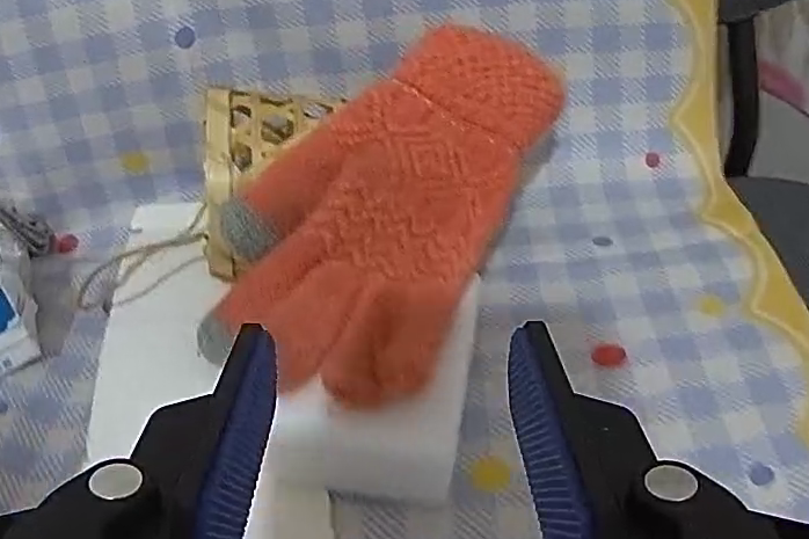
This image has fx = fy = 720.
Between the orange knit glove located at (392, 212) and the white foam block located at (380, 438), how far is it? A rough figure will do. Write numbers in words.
four inches
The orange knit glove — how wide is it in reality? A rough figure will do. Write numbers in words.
four inches
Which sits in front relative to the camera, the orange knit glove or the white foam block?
the white foam block
